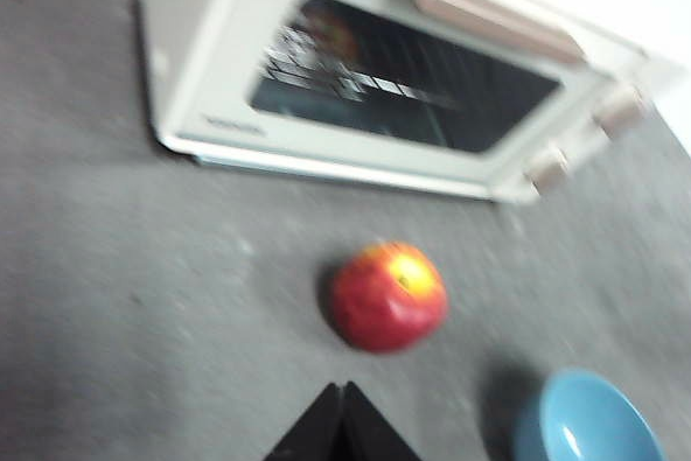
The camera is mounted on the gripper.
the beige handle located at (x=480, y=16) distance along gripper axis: 201mm
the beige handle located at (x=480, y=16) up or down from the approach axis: up
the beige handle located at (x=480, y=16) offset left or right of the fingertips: 71mm to the right
